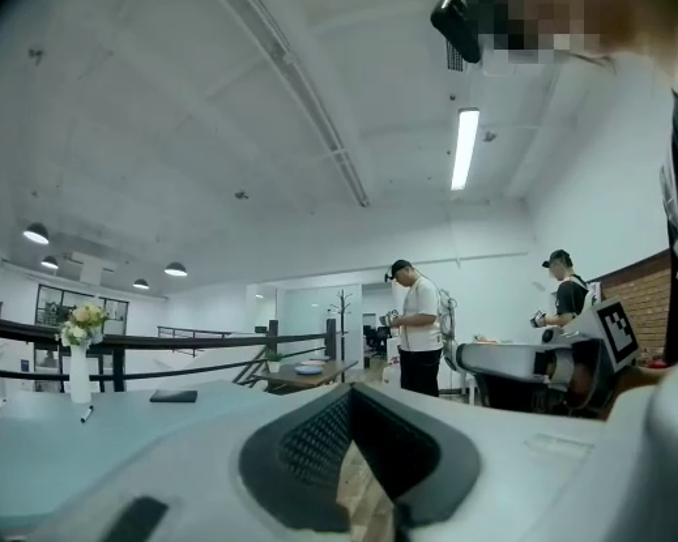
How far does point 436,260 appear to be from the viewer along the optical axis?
308.7 cm

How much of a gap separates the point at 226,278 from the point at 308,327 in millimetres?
2647

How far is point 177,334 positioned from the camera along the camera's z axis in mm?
4993

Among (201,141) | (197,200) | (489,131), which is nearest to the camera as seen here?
(489,131)

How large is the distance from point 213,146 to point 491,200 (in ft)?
15.443

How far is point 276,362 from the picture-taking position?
154.5cm

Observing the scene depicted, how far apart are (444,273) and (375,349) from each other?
3.895m

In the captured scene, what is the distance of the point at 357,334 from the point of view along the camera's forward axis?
204.81 inches

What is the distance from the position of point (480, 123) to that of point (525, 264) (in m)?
2.367

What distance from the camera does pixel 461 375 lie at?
2.524m

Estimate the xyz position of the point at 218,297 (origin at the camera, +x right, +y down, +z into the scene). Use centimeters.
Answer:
(-322.9, 65.4, 482.2)

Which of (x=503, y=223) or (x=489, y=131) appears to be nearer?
(x=489, y=131)

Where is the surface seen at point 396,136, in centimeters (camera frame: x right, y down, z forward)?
(75.9, -185.3, 237.7)

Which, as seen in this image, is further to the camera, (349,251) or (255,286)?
(255,286)

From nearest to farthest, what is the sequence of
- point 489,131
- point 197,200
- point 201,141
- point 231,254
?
point 489,131 → point 201,141 → point 197,200 → point 231,254

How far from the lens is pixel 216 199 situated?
12.107 feet

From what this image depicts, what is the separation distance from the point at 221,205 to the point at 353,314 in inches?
168.15

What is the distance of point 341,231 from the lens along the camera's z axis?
12.774ft

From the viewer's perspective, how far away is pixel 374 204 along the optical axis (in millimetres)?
3794

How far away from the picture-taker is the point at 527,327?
7.532 feet

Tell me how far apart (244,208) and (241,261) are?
1.290 m

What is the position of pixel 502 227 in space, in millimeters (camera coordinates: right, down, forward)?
(2787, -800, 2772)

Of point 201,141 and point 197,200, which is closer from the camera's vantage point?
point 201,141
